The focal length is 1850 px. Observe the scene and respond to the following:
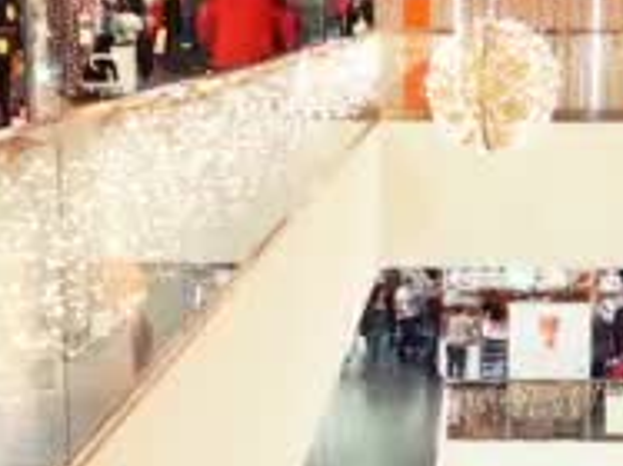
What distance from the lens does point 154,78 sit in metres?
18.4

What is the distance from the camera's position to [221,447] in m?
6.79

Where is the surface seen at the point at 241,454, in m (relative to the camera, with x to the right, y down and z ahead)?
(-0.28, 0.88, 7.35)

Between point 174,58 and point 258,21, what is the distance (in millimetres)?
8076

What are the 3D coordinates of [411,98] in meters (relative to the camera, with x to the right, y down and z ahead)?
(0.86, -1.15, 15.86)

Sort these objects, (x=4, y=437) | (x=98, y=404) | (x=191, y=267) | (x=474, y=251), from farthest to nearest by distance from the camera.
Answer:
(x=474, y=251), (x=191, y=267), (x=98, y=404), (x=4, y=437)

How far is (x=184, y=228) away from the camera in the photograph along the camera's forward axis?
6.28m

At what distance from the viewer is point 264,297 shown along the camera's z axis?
26.6ft

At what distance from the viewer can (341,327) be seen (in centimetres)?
1161

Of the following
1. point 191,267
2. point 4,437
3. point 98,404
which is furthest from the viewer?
point 191,267

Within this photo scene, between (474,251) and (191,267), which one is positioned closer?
(191,267)

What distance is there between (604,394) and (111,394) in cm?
1607

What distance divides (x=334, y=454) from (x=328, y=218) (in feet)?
30.6

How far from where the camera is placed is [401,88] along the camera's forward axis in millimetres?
15841

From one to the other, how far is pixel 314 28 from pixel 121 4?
14.3 ft

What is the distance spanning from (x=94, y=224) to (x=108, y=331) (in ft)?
0.97

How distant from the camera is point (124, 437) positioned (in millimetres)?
5053

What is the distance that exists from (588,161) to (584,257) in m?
0.82

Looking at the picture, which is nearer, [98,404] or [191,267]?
[98,404]

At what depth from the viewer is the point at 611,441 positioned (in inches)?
813

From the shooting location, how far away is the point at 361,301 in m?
13.3

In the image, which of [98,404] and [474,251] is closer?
[98,404]

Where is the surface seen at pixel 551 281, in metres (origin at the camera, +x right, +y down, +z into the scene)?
(3.68, 0.74, 28.22)
